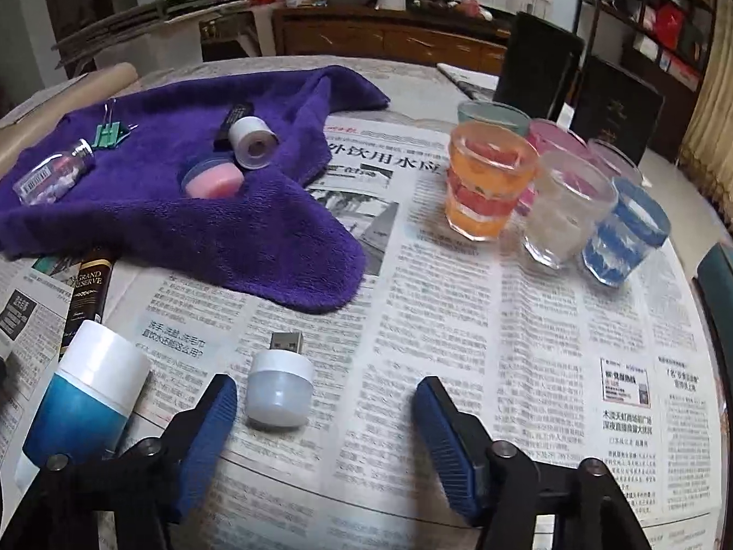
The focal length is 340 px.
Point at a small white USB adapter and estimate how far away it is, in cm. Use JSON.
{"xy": [280, 375], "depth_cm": 11.0}
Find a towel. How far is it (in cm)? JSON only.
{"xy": [268, 242], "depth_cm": 14.3}
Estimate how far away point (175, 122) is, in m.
0.28
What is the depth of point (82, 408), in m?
0.09
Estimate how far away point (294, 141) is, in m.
0.17
